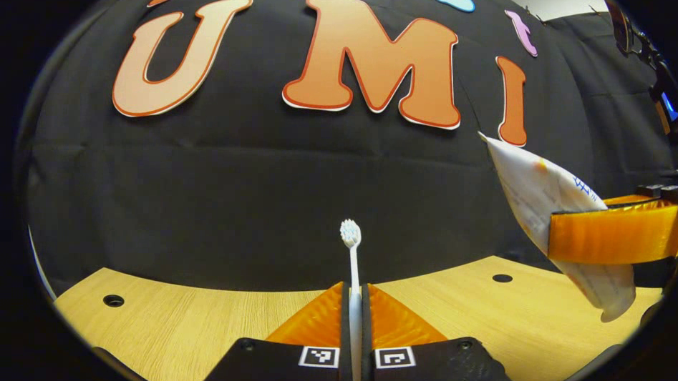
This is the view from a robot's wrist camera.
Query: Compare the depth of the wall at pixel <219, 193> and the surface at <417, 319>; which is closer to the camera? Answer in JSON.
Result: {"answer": "surface at <417, 319>"}
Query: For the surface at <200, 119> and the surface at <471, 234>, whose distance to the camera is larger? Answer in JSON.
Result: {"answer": "surface at <471, 234>"}
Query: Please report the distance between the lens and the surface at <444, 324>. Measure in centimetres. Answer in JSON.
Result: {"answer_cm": 29.8}
